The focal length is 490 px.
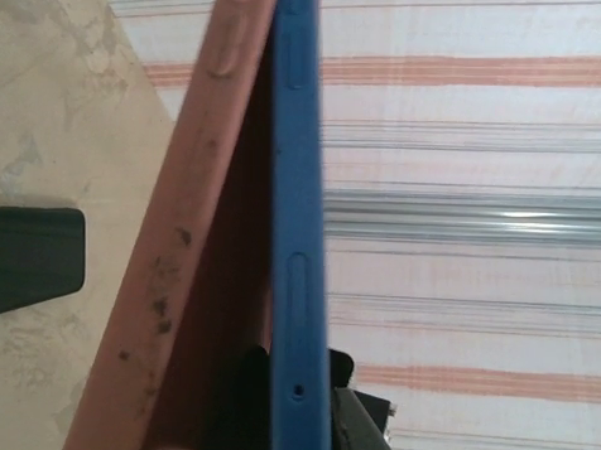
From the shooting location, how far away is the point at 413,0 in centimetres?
46.3

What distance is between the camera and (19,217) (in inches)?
14.02

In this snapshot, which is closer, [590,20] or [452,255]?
[590,20]

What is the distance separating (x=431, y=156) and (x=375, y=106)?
131 millimetres

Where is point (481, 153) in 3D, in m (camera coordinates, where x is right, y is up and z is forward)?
(0.242, 0.096, 0.662)

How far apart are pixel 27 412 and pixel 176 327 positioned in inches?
15.32

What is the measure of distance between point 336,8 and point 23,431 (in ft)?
1.510

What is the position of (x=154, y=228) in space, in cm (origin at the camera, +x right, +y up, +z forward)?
(-2.2, -0.1, 7.5)

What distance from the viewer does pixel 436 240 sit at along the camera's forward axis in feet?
2.584

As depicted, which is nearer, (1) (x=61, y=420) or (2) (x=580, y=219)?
(1) (x=61, y=420)

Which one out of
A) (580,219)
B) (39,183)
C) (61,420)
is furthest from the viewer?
(580,219)

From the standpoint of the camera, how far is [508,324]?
72.1cm

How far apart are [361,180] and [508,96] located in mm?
249

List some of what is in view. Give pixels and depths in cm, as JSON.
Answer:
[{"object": "black block", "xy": [10, 262], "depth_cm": 34.6}]

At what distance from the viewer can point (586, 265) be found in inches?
29.46

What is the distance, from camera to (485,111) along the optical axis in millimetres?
588

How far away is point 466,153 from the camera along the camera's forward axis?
665 mm

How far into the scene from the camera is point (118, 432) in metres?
0.067
